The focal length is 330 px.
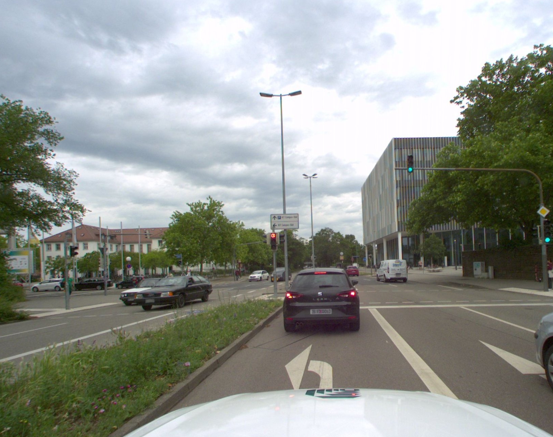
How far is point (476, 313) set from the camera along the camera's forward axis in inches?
334

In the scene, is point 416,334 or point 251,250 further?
point 251,250

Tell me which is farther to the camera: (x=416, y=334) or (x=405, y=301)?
(x=405, y=301)

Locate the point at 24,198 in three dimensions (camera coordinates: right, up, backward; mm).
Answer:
(-20977, 1358, -32322)

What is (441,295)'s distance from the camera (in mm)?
13989

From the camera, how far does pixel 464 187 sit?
1843cm

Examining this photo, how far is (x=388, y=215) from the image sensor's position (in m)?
74.6

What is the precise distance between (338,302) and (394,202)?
2628 inches

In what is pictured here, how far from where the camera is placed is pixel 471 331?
20.5 feet

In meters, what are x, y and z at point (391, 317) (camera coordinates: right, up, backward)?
(3.19, -2.69, -8.46)

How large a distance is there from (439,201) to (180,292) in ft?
57.3

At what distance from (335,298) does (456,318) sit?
3867 millimetres

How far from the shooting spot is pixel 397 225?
67.1 meters

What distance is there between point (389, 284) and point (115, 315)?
60.2 ft

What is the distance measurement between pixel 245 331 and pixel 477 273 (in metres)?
25.1

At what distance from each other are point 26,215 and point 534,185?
36.1m

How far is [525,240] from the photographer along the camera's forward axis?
66.1 ft

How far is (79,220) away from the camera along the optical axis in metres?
33.0

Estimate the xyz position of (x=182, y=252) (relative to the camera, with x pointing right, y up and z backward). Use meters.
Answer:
(-12.31, -4.74, -47.14)

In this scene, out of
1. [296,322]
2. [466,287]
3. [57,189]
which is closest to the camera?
[296,322]

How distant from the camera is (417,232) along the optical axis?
24.6 metres

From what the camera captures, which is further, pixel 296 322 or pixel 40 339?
pixel 40 339

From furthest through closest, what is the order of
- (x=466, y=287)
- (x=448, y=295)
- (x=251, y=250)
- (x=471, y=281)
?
(x=251, y=250)
(x=471, y=281)
(x=466, y=287)
(x=448, y=295)
